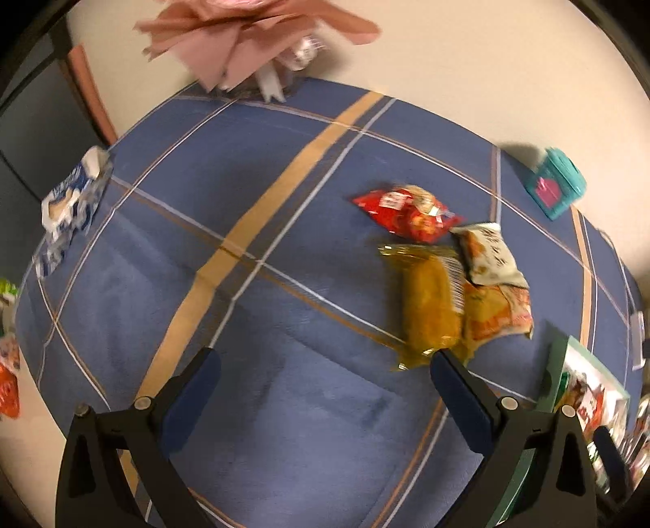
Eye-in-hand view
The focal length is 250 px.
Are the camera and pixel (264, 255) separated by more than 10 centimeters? Yes.
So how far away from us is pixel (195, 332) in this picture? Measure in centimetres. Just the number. 18.7
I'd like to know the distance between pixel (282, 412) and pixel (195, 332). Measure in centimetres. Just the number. 9.7
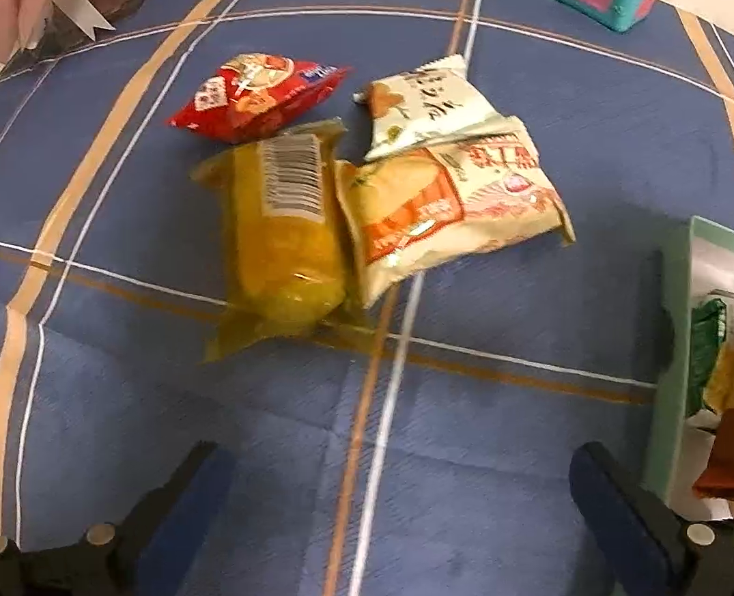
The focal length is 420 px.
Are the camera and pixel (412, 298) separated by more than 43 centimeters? No.
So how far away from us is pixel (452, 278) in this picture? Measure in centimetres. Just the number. 17.6
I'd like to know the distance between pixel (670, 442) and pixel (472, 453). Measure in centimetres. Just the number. 7.9
